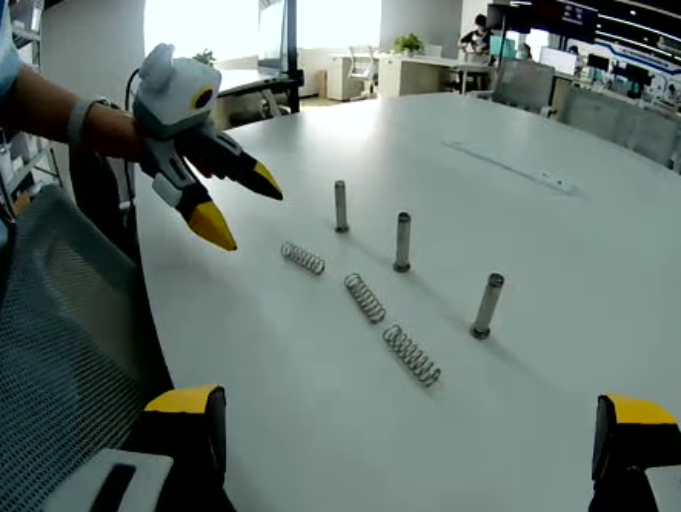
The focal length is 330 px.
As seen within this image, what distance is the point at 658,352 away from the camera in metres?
0.184

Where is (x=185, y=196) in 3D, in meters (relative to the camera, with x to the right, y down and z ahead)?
(-0.133, -0.048, 0.251)

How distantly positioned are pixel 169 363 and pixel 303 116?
0.765 meters

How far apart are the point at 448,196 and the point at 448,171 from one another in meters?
0.090

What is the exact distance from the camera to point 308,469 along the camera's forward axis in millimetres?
171

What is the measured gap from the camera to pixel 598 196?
0.429 m

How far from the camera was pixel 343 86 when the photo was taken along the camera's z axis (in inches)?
167.01

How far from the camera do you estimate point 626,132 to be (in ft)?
2.294

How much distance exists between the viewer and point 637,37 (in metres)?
2.930

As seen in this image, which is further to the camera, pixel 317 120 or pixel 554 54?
pixel 554 54

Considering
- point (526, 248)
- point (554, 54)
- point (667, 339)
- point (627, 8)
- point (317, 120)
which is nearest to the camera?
point (667, 339)

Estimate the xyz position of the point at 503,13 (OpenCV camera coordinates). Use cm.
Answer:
(161.7, -264.9, 248.3)

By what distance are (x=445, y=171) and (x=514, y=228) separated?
0.180 metres

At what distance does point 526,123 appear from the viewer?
2.619 feet

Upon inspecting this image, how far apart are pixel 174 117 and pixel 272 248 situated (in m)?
0.174

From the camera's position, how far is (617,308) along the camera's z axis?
0.237 m

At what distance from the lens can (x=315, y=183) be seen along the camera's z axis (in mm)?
481

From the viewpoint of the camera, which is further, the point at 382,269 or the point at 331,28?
the point at 331,28

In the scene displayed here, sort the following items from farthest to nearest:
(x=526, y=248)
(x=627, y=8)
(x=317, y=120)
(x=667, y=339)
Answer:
(x=627, y=8), (x=317, y=120), (x=526, y=248), (x=667, y=339)

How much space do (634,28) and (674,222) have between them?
250.46 inches

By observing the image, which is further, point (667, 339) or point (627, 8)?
point (627, 8)

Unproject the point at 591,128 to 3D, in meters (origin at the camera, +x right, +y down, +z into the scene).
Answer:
(0.821, -0.434, 0.798)

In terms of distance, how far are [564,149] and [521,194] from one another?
35.6 centimetres
